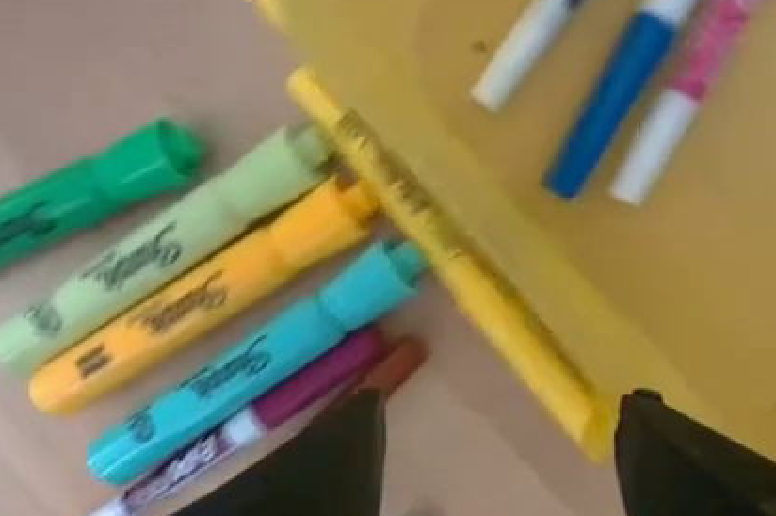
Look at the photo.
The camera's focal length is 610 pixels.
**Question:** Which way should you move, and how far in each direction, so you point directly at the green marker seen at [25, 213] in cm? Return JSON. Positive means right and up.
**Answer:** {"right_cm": -13.4, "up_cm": 2.6}

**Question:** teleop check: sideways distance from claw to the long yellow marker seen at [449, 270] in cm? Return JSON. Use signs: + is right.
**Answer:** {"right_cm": -1.2}

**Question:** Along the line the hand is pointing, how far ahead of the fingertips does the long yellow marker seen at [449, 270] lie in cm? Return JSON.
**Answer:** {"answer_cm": 7.3}

